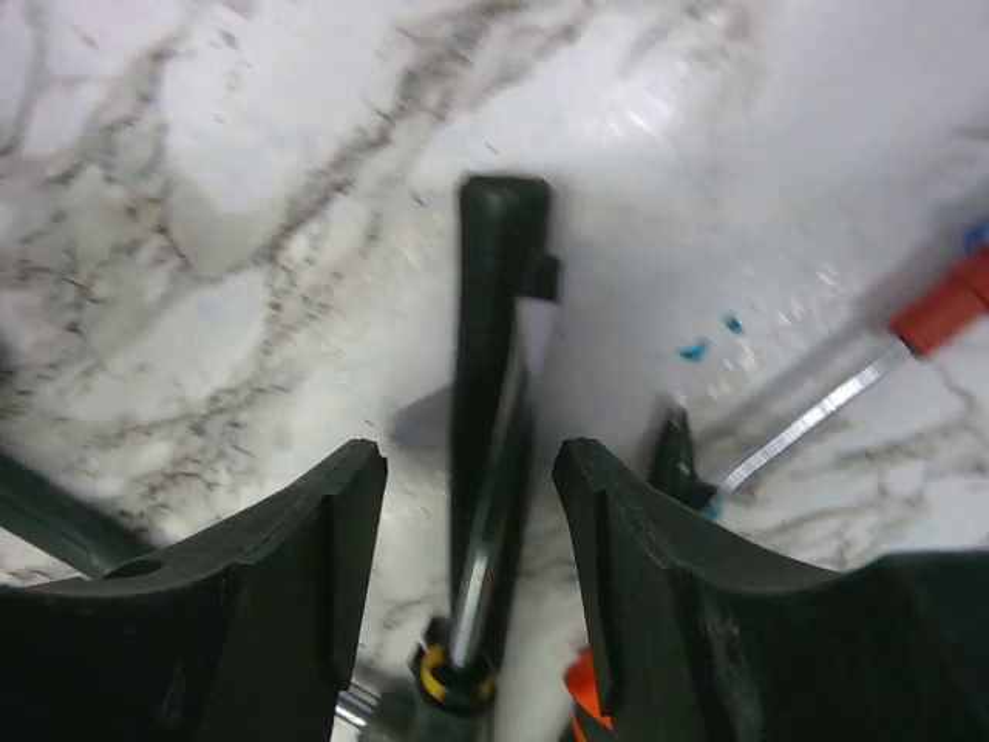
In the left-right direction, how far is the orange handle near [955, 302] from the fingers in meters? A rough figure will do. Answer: right by 0.10 meters
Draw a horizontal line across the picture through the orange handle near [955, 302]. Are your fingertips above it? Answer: no
